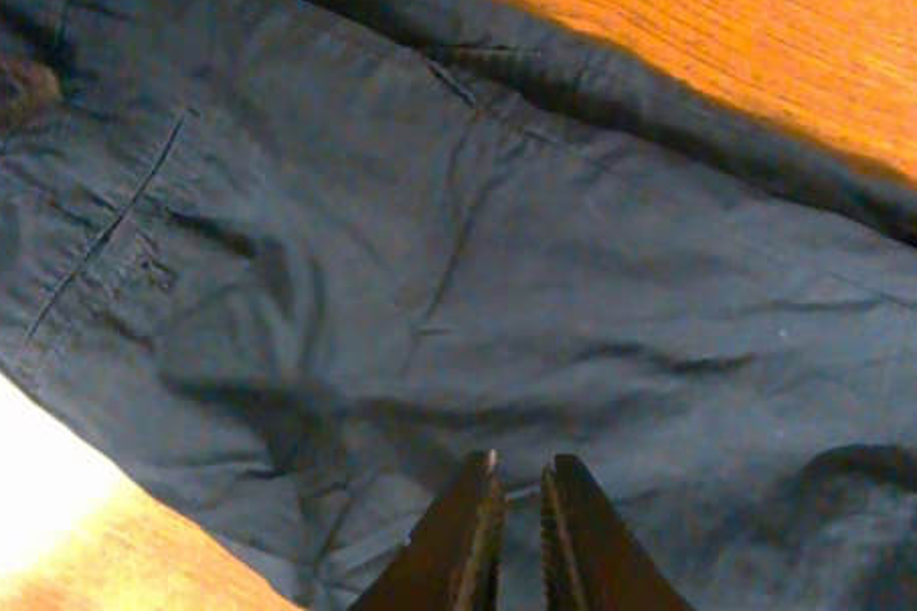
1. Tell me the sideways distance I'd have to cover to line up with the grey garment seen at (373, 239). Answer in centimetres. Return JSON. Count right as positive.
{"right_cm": -6.6}
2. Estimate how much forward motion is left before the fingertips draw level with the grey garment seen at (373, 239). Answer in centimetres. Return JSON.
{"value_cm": 19.6}
